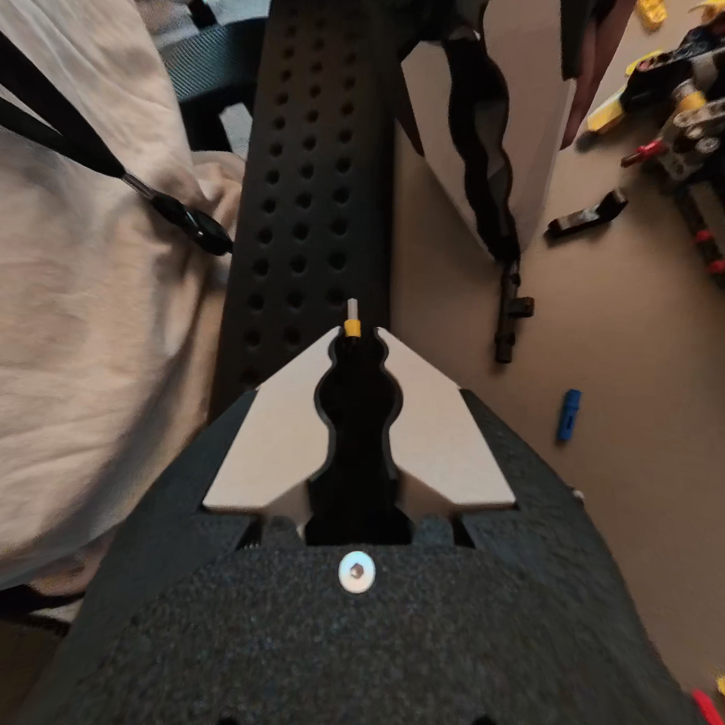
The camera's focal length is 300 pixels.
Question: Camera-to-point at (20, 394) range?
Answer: 0.139 m.

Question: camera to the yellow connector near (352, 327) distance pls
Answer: 0.140 m.

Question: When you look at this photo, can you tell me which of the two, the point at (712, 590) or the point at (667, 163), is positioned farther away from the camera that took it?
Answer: The point at (667, 163).

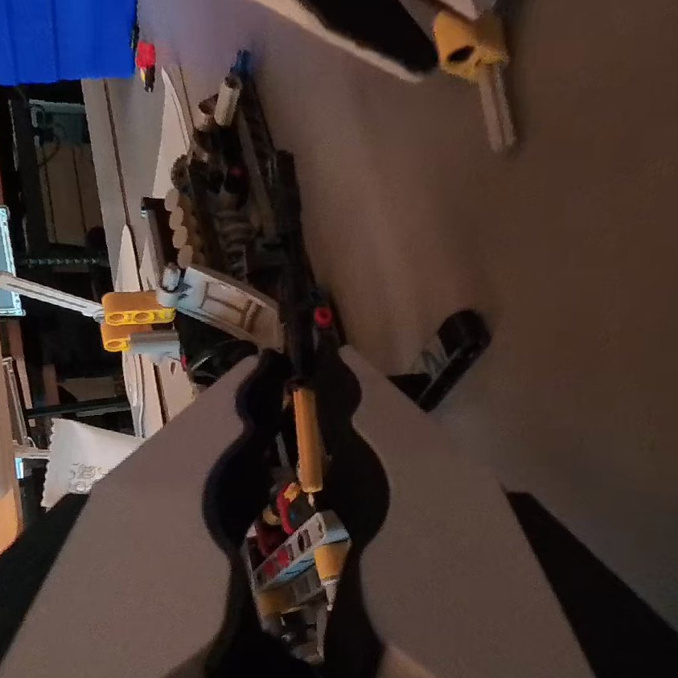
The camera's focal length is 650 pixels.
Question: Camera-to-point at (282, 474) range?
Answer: 0.180 m.

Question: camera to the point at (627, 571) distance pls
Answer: 0.107 m.

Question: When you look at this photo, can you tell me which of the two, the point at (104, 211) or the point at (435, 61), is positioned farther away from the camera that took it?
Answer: The point at (104, 211).

